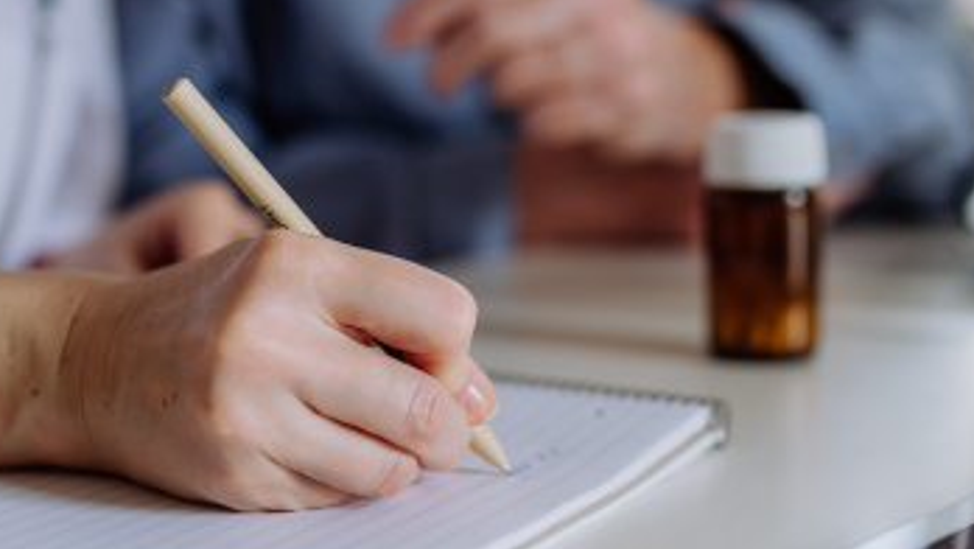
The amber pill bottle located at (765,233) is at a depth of 637 millimeters.
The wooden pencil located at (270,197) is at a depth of 508 millimeters.
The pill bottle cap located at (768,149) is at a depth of 630 millimeters.
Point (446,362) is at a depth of 478 millimeters.
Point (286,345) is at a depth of 463 millimeters.
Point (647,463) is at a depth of 507 millimeters.
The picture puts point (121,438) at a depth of 480 millimeters.
